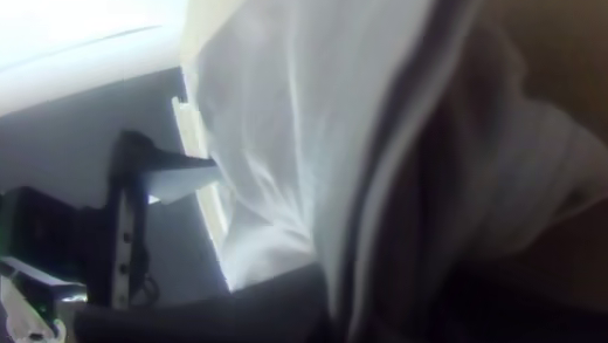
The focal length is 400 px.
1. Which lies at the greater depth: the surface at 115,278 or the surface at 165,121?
surface at 165,121
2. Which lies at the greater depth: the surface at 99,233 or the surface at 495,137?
surface at 99,233
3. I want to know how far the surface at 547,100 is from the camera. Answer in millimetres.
88
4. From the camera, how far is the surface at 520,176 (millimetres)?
79
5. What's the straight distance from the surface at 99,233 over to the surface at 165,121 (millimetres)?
1671
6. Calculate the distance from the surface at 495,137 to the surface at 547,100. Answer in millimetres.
22
